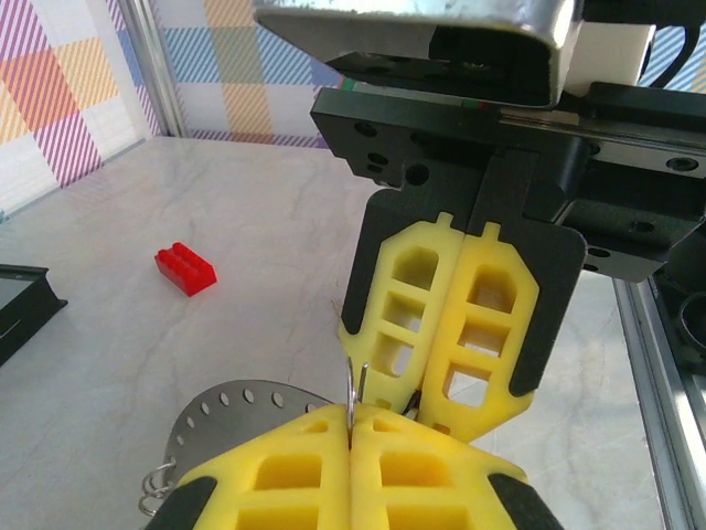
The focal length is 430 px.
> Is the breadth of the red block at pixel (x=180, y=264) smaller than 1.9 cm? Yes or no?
No
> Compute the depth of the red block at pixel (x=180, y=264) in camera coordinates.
The camera is 417 mm from the red block at pixel (x=180, y=264).
